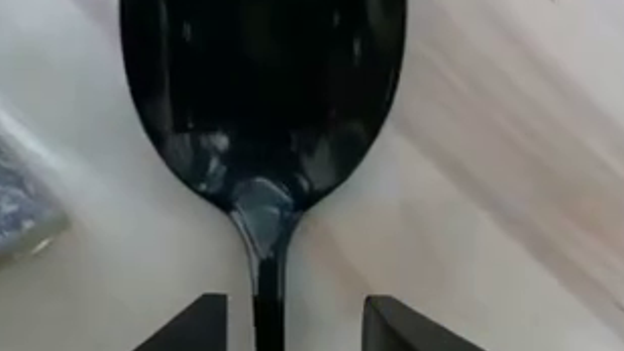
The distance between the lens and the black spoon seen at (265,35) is 10 cm.
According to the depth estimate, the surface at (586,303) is 12 cm from the camera.
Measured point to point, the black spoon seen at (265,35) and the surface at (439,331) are 5 cm apart.
